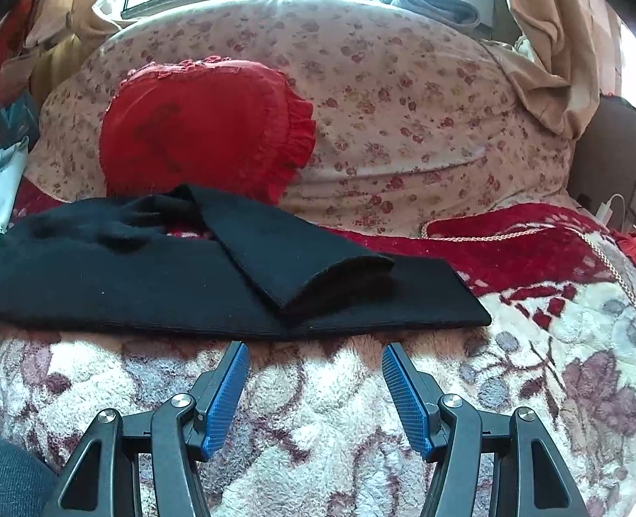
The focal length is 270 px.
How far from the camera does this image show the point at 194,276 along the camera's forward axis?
199 mm

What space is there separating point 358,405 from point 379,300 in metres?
0.087

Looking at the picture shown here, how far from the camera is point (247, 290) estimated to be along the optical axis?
0.640 ft

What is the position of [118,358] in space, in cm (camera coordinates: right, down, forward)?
(-13.6, 6.5, 13.6)

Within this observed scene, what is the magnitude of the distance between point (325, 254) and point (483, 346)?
0.157 metres

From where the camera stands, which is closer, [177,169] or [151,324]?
[151,324]

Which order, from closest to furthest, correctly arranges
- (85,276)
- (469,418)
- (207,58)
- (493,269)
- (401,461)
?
(469,418) < (401,461) < (85,276) < (493,269) < (207,58)

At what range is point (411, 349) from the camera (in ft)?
0.599

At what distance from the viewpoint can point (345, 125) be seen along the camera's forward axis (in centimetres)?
47.0

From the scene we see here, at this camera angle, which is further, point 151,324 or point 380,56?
point 380,56

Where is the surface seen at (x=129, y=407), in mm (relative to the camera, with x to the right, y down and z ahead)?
(-112, 86, 112)

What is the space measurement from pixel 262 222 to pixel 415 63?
502mm

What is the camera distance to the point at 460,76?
442mm

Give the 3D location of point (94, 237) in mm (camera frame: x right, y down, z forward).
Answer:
(-241, -29, 217)

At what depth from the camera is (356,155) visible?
1.513ft

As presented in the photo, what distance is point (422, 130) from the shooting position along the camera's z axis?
1.579 feet

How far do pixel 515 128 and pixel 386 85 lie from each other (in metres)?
0.331

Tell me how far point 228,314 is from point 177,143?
1.071ft

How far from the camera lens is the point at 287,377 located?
0.502 feet

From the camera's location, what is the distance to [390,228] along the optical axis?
1.546 ft

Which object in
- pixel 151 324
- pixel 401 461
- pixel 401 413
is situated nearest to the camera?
pixel 401 413

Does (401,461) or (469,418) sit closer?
(469,418)

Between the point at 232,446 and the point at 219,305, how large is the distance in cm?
9.6
